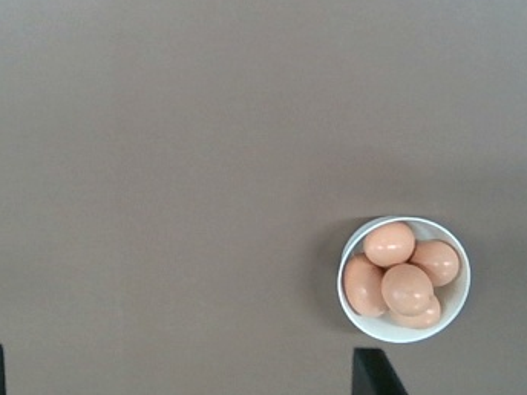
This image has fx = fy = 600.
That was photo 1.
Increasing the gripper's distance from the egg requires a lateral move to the left.
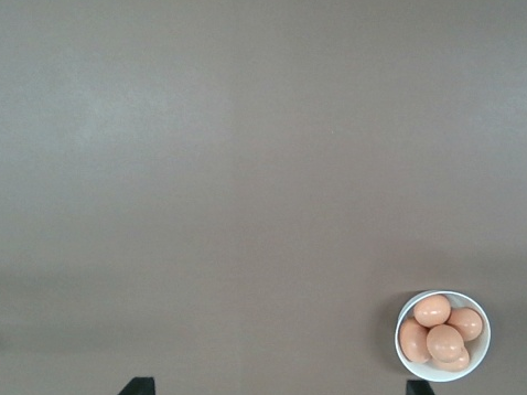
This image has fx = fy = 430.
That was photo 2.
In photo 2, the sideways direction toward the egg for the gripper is right.
